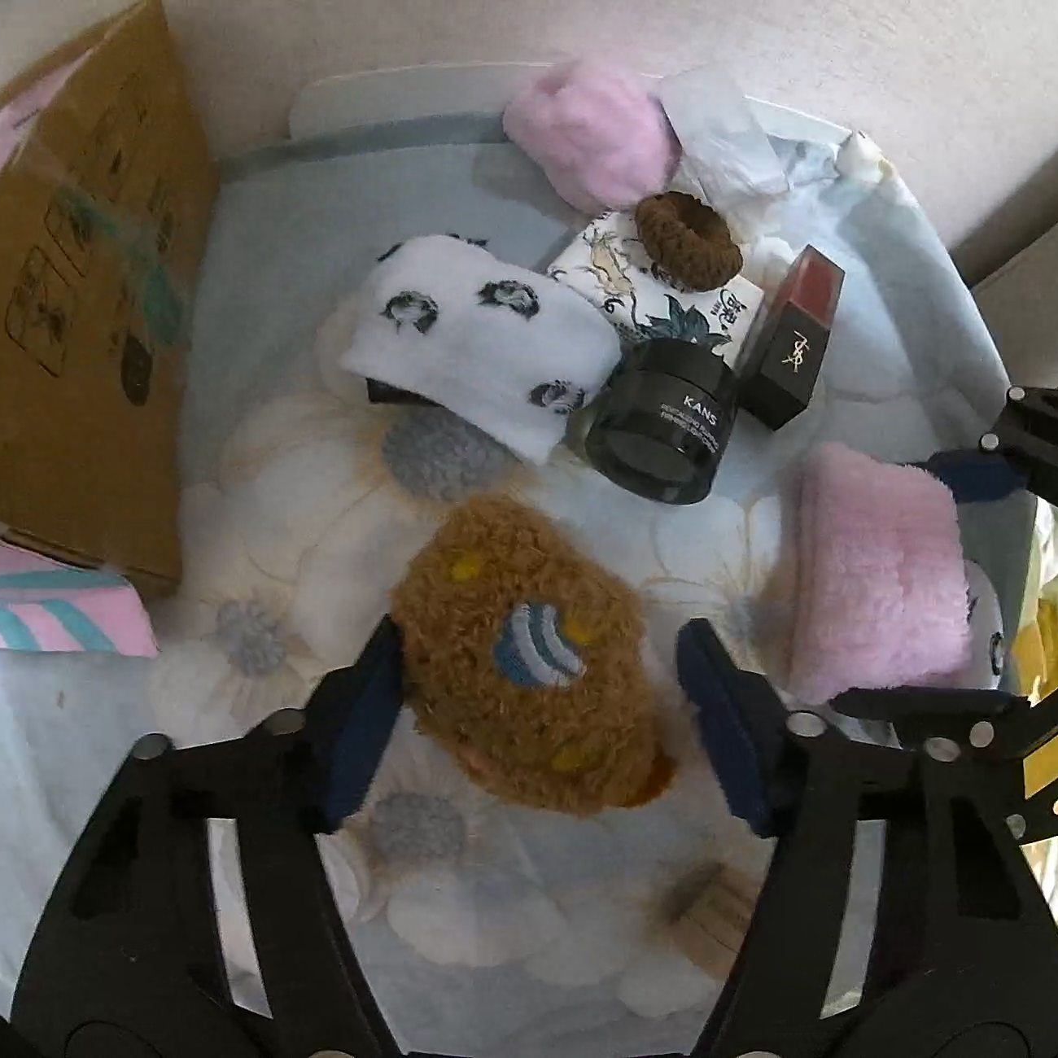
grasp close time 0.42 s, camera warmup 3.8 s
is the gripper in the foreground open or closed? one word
Open
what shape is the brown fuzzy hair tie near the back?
It's a ring, like a small donut.
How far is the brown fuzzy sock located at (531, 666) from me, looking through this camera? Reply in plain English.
10.4 centimetres, roughly.
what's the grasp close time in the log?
The grasp close time is 0.42 s.
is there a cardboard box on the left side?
Yes, a brown cardboard box stands on the left.
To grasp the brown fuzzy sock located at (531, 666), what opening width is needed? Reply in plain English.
About 5.5 centimetres across.
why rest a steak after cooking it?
Resting lets the juices settle back into the meat so fewer run out when you cut it.
